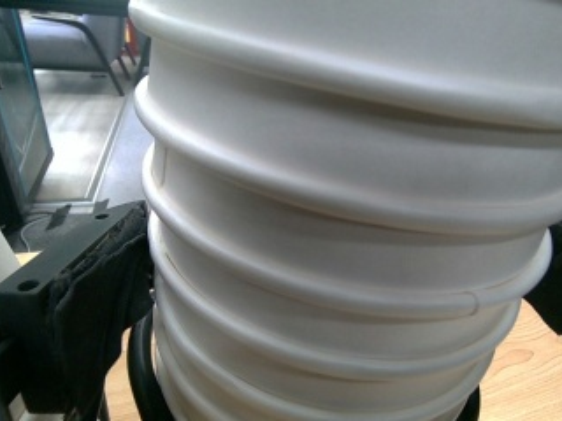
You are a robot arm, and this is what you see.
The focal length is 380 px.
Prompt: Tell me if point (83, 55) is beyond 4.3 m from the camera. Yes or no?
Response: No.

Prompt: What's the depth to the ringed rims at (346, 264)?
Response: ~0.05 m.

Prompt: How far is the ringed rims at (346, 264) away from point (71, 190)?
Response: ~1.90 m.

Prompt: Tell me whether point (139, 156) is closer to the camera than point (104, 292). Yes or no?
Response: No.

